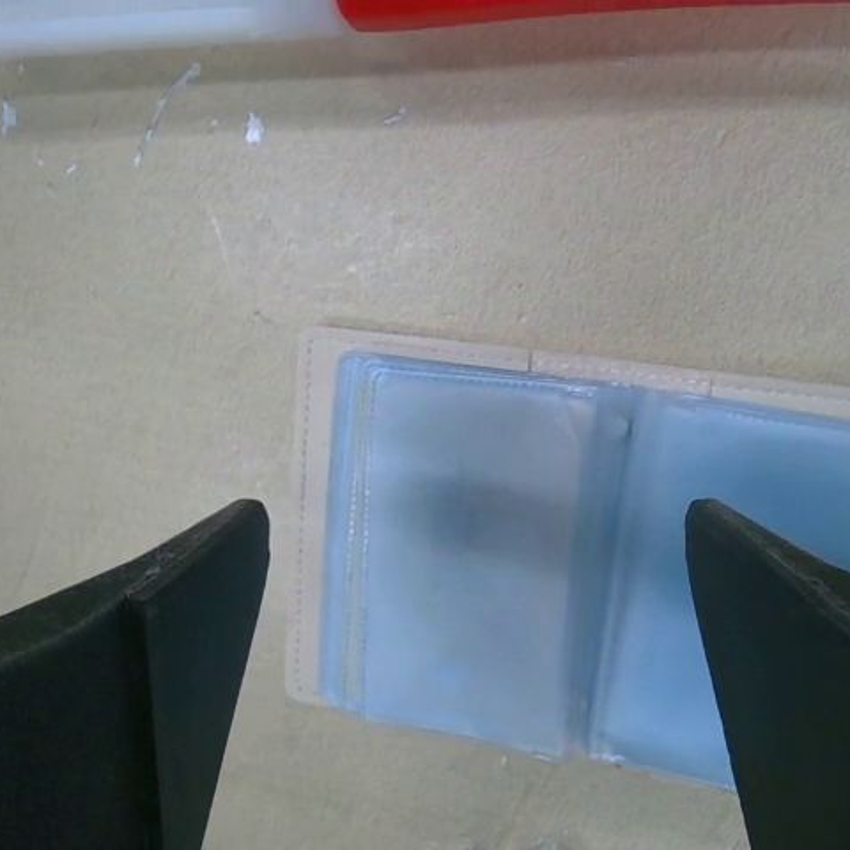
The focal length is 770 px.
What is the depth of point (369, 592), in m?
0.20
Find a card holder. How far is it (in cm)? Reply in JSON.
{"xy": [640, 567], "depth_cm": 18.9}
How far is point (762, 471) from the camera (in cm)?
18.1
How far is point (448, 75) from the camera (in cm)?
17.9
